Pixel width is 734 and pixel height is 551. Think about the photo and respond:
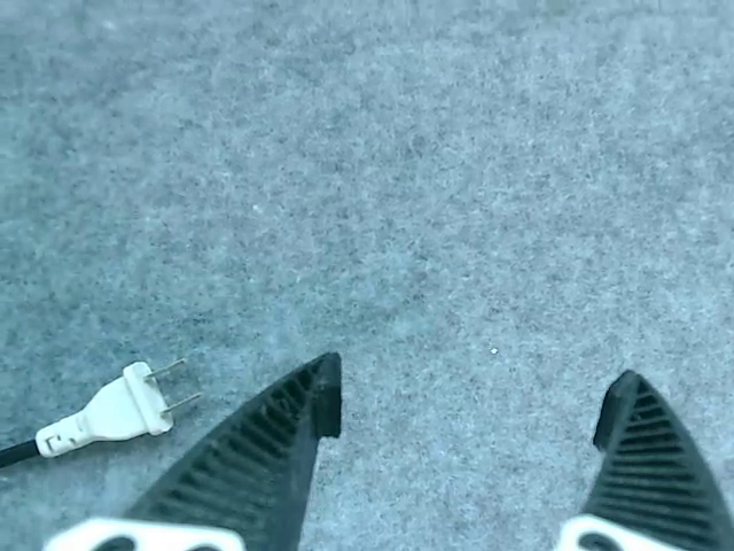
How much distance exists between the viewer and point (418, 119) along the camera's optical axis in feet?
0.62

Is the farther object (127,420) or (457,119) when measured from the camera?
(457,119)

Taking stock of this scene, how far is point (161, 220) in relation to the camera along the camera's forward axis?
0.587 ft

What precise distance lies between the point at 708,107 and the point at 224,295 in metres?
0.20

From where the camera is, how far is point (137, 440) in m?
0.17

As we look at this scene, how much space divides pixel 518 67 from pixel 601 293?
90 millimetres

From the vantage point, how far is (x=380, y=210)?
7.31 inches

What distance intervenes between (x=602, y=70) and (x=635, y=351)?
0.11 meters

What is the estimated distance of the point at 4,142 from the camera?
177 millimetres

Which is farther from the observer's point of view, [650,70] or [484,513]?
[650,70]

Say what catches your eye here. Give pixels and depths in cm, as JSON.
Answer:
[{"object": "plug", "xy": [116, 406], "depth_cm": 16.4}]

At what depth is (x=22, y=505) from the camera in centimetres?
16.8

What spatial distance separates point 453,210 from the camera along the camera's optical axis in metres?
0.19

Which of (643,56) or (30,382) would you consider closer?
(30,382)

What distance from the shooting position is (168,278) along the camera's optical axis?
17.8 centimetres

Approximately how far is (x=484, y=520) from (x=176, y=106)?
180 mm

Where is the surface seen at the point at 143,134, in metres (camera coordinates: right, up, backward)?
(-0.082, 0.050, -0.181)

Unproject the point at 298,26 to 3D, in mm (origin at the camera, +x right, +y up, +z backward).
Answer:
(-30, 91, -189)
